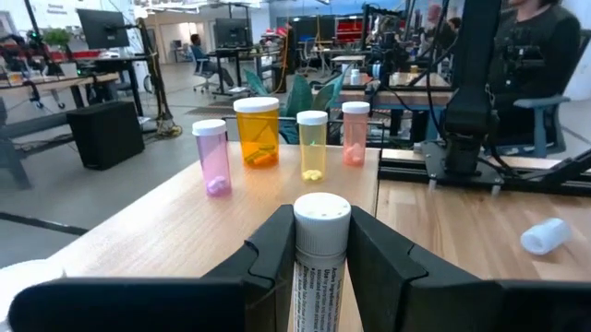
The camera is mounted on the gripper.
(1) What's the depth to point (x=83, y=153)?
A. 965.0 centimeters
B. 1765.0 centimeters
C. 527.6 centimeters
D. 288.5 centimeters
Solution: D.
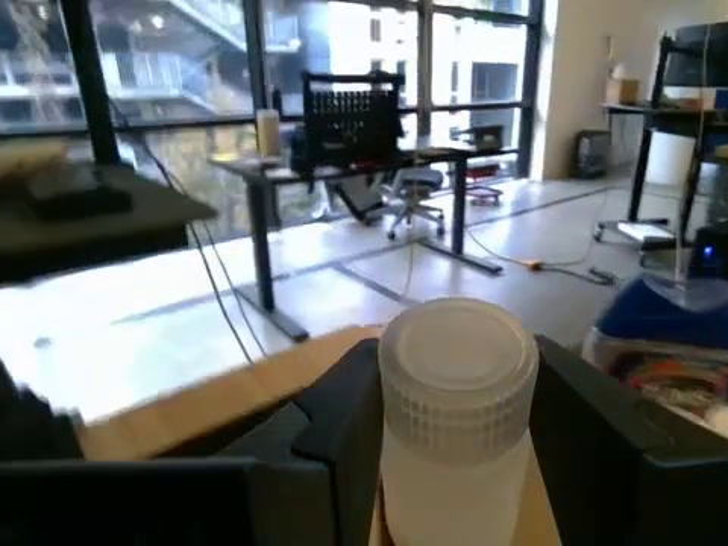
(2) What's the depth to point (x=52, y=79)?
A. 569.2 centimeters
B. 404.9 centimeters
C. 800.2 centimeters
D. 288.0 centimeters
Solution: D.
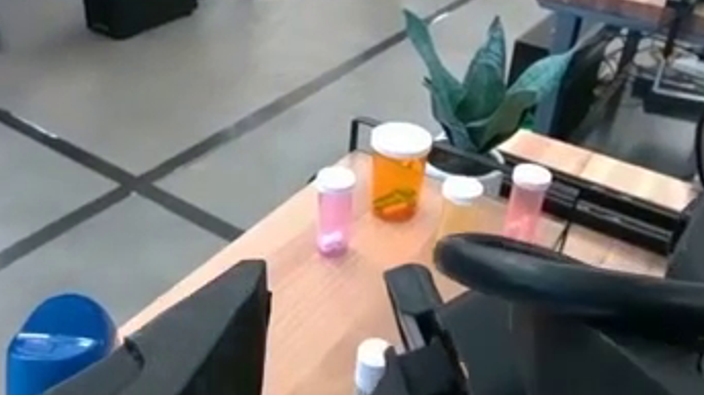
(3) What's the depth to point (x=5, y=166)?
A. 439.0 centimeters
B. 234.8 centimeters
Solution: B.
